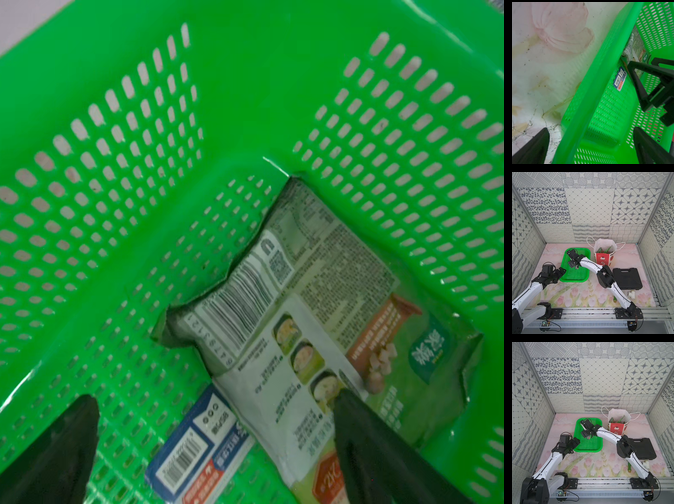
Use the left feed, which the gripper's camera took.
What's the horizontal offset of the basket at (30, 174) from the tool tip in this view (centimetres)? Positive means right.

-6.6

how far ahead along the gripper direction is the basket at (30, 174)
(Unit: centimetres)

3.8

